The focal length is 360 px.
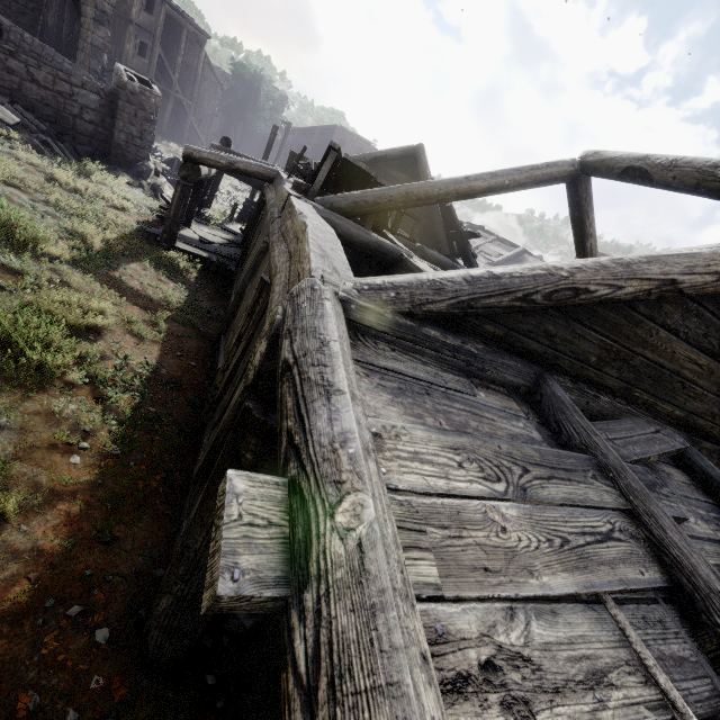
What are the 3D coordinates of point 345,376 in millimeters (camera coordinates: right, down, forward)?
(-68, 79, 1746)

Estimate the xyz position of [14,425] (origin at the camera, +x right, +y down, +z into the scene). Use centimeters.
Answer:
(-377, 72, 393)

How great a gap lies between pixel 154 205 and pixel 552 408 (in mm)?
15579

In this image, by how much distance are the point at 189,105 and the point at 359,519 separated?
43.4 metres

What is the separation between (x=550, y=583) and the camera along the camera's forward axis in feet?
5.14

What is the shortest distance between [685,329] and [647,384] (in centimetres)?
66

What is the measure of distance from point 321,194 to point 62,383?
18.3ft

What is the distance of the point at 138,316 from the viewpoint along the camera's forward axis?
6820mm

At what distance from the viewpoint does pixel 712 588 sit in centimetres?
193

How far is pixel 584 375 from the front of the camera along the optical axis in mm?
3479

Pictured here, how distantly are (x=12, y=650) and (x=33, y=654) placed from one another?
14cm

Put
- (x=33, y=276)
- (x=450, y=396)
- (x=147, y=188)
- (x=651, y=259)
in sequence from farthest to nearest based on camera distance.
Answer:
(x=147, y=188) > (x=33, y=276) > (x=651, y=259) > (x=450, y=396)

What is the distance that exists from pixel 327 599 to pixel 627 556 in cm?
187

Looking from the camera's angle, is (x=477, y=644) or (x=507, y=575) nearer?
(x=477, y=644)

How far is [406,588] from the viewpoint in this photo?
3.62 ft

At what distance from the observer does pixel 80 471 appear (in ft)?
12.9

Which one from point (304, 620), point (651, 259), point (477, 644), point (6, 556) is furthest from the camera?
point (6, 556)

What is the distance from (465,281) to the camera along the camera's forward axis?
2.64m

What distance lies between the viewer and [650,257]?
2855mm

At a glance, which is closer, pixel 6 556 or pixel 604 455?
pixel 604 455

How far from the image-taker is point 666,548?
6.89ft

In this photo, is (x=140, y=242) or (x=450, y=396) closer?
(x=450, y=396)

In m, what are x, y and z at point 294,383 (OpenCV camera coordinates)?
(-0.32, 0.11, 1.75)
